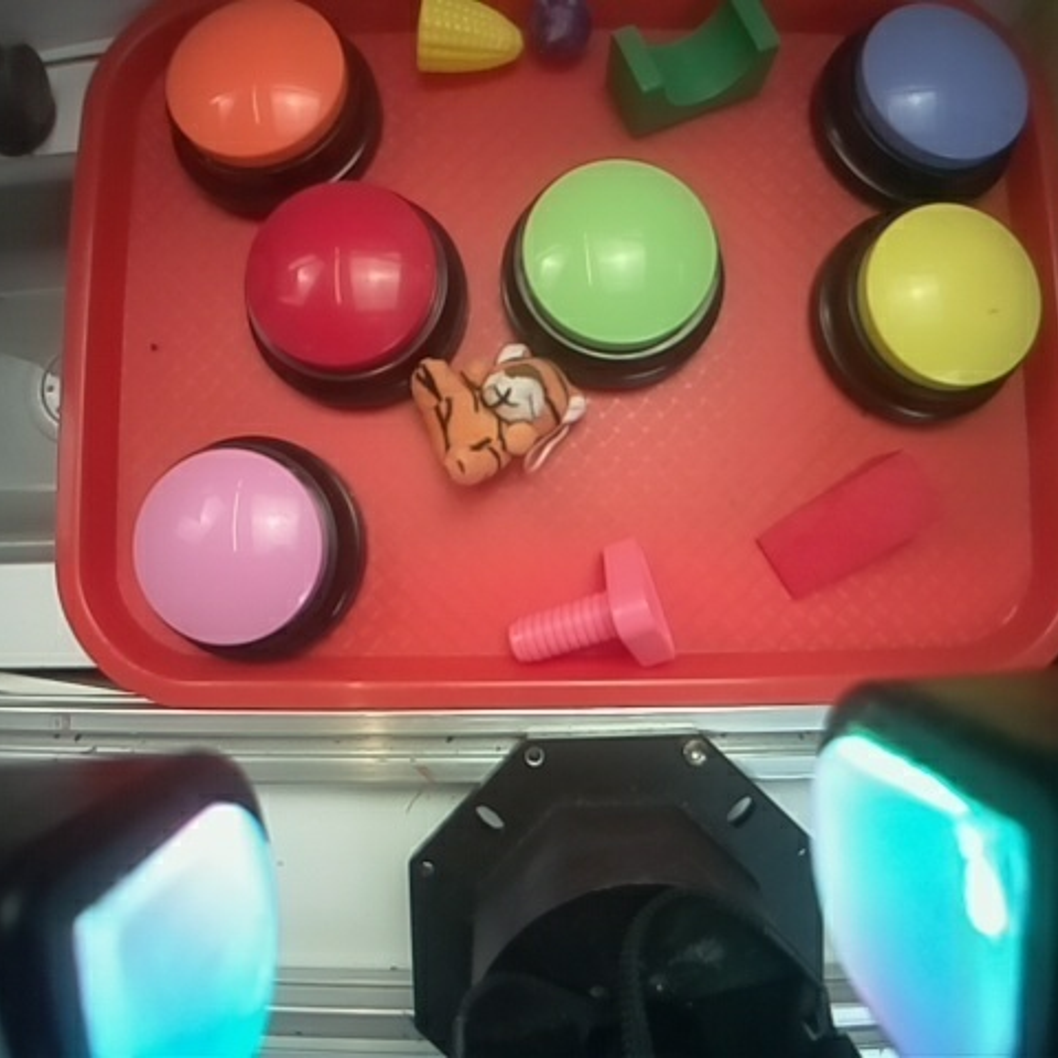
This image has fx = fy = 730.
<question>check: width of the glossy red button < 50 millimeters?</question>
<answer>no</answer>
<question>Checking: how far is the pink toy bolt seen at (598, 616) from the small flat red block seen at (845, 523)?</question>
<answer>104 millimeters</answer>
